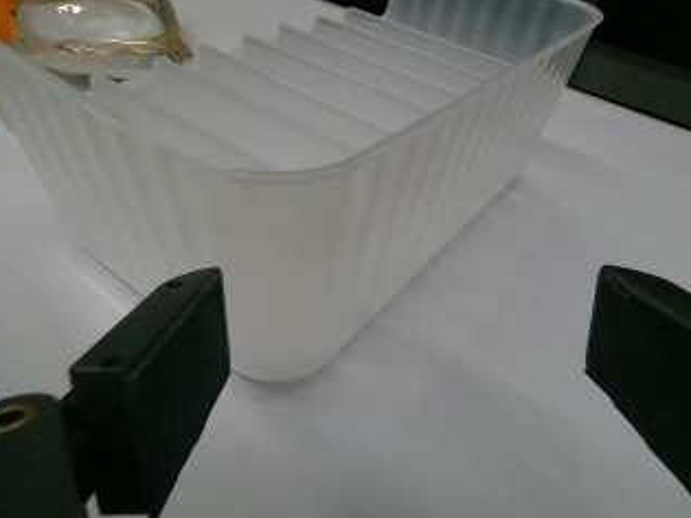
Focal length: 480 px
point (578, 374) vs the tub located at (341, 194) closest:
tub located at (341, 194)
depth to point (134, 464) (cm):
6.4
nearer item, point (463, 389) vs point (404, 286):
point (463, 389)
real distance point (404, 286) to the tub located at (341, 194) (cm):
10.8
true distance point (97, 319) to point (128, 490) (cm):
12.8
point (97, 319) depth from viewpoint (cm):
17.7
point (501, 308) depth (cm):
20.2
